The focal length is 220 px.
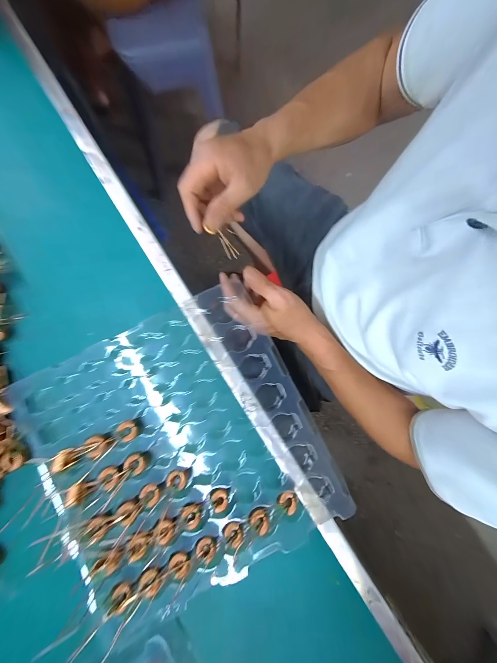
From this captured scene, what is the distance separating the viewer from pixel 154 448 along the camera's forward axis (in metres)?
0.254

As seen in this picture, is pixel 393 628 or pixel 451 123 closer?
pixel 451 123

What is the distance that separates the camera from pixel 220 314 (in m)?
0.271

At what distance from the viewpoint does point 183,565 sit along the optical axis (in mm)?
230

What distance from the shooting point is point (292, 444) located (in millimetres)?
247

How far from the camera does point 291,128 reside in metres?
0.249

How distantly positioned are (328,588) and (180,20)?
5.210 feet

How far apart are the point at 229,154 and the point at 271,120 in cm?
8.1

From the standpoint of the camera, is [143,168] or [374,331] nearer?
[374,331]

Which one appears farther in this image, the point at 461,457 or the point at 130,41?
the point at 130,41

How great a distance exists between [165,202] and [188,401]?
1.035 m

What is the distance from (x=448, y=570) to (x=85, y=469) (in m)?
1.645

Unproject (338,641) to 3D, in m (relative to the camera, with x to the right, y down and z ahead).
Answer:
(0.176, 0.607, 0.428)

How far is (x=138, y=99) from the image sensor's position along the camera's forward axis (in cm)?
100.9

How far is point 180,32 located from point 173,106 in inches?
22.75

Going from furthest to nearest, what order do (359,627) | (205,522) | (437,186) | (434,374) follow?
(359,627) > (205,522) > (434,374) > (437,186)

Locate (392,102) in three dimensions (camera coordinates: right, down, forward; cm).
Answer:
(19.8, -31.5, 30.1)

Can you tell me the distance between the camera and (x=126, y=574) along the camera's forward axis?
8.95 inches

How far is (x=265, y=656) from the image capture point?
44.6 cm

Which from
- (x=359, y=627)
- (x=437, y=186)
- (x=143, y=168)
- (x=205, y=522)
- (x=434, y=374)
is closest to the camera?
(x=437, y=186)

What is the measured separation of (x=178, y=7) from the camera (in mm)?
619

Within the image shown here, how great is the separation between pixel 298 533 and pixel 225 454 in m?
0.119

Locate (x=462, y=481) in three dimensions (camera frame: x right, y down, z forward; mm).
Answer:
(206, 144, 210)
